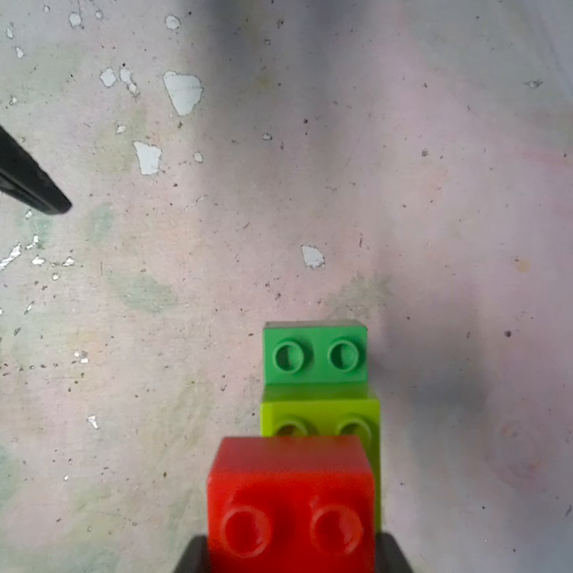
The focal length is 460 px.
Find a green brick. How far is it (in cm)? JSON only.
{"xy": [312, 351], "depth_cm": 11.4}
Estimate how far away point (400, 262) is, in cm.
24.0
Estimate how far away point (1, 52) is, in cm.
23.3
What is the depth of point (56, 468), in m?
0.241
